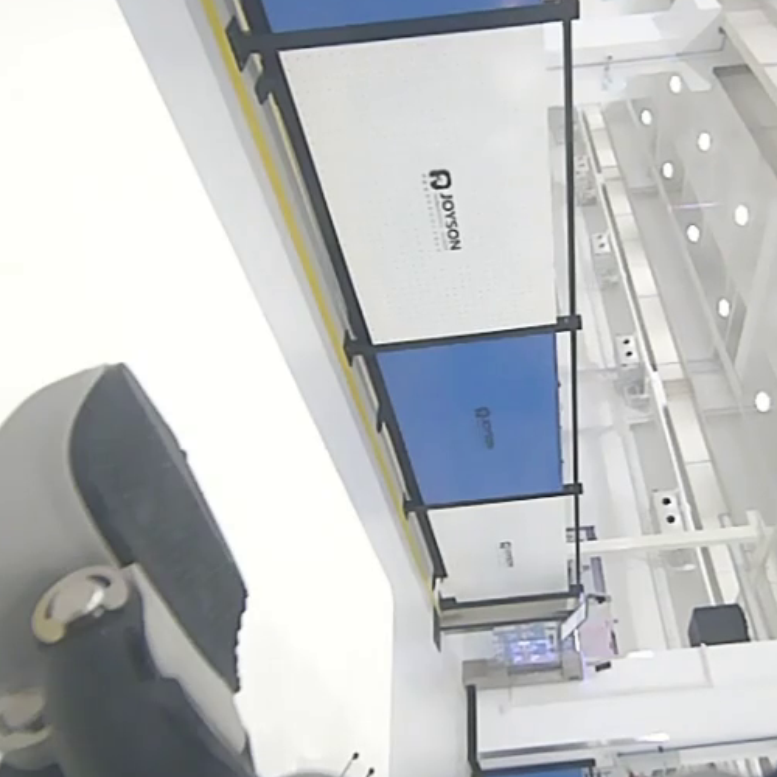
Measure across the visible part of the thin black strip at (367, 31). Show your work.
Physical size ≈ 86.2 cm
Edges: (236, 46), (579, 7)
Size in pixels = √((579 − 236)² + (46 − 7)²) = 345 px
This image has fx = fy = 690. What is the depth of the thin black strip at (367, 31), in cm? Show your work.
Depth = focal length × physical size ÷ size in pixels = 690 × 86.2 ÷ 345 = 172.4 cm
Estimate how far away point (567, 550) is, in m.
3.167
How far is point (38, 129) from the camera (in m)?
0.310
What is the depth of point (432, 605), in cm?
349.6
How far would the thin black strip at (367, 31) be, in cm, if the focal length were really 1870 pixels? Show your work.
Depth = focal length × physical size ÷ size in pixels = 1870 × 86.2 ÷ 345 = 467.2 cm
